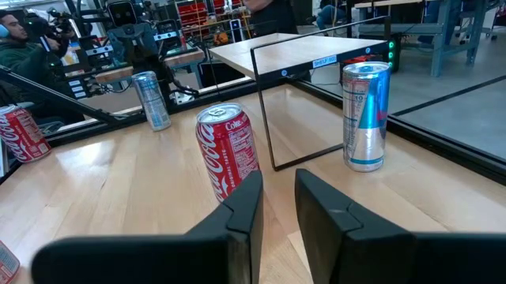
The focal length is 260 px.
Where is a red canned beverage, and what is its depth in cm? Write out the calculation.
Position in the image: (224, 125)
Edge pixels: (203, 157), (253, 142)
Size in pixels = √((253 - 203)² + (157 - 142)²) = 52 px
Physical size ≈ 5.9 cm
Distance = focal length × physical size / size in pixels = 260 × 5.9 / 52 = 29.5 cm
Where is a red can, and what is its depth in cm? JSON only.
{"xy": [21, 135], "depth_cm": 56.8}
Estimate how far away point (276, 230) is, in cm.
28.5
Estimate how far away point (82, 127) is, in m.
0.70
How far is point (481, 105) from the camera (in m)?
2.05
